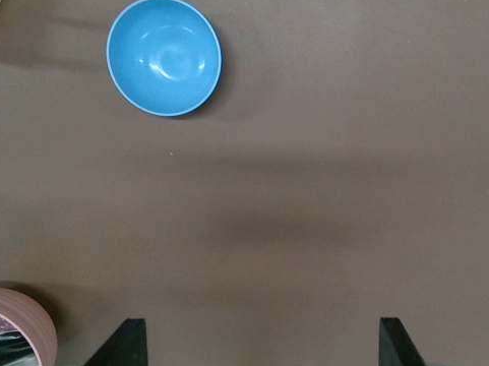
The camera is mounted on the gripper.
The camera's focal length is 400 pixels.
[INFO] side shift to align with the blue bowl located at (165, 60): left 15 centimetres
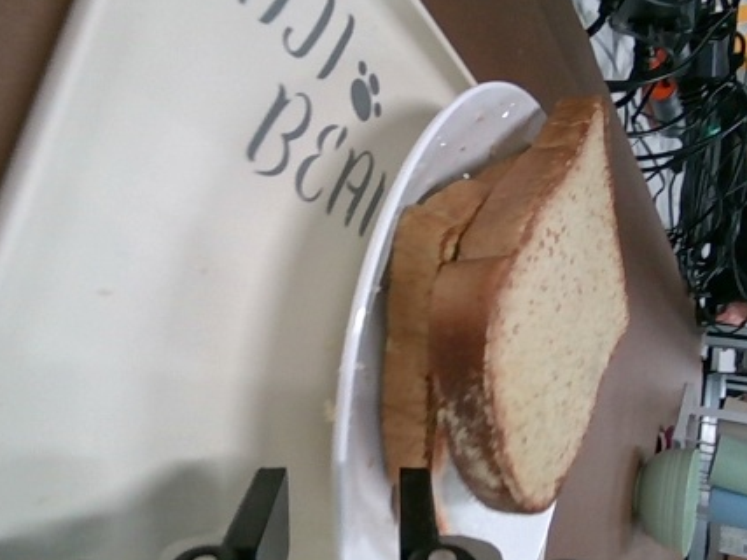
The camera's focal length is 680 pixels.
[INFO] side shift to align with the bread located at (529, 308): right 6 centimetres
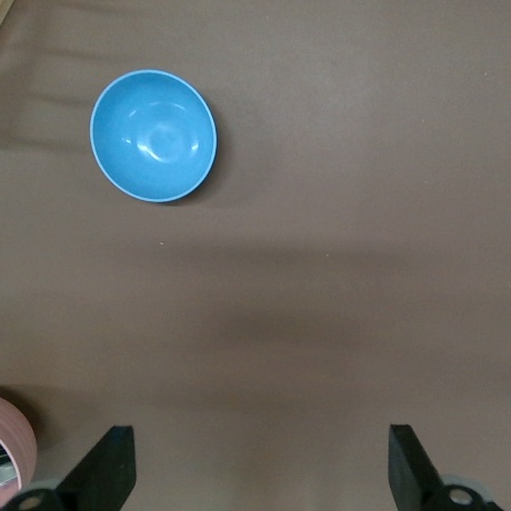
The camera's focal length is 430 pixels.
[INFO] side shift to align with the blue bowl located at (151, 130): left 15 centimetres
